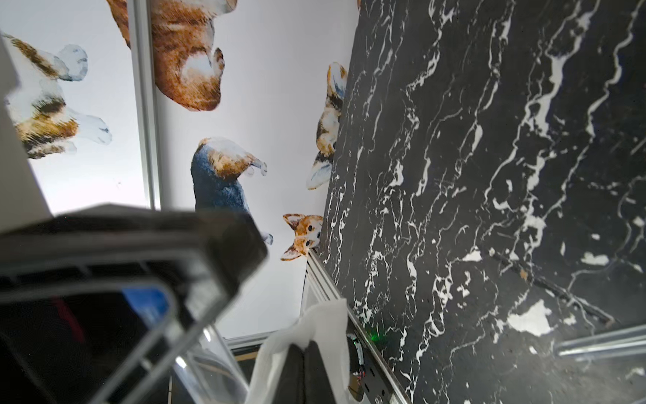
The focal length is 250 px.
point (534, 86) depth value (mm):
253
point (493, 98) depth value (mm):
286
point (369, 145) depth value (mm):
484
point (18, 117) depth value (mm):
401
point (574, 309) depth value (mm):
221
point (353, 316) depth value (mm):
522
